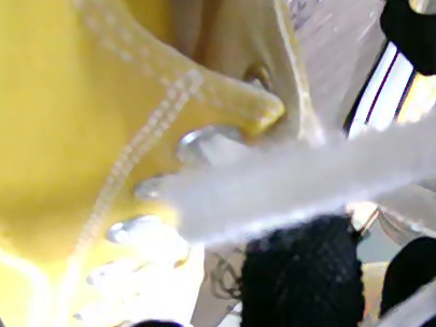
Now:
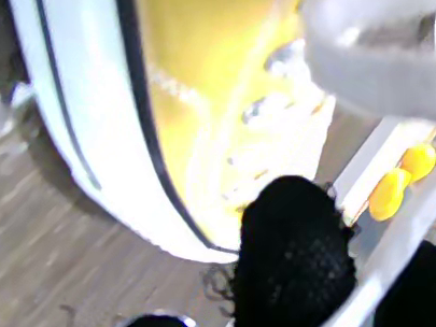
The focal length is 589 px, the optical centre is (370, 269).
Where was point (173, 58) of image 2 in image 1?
[1, 234]
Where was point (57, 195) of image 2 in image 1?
out of view
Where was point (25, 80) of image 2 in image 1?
out of view
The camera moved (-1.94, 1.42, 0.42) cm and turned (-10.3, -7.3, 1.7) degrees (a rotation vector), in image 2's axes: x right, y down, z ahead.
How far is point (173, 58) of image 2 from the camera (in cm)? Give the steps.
Match in image 1: (1, 234)
Lens distortion: small
With the camera's turn undone = (1, 234) rotated by (10.3, 7.3, -1.7) degrees = (89, 141)
Parallax in x = 89 − 173 = -84 px
Pixels from centre = 89 − 370 = -281 px
Depth = (focal length × move right − pixels from centre × move ahead) / parallax = (589 × (-1.94) − (-281) × 0.42) / (-84) = (-1142.66 − (-118.02)) / (-84) = -1024.64 / (-84) = 12.2 cm
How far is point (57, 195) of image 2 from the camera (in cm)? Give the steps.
Match in image 1: out of view, so can't triangulate
Estimated depth ≈ 17.5 cm
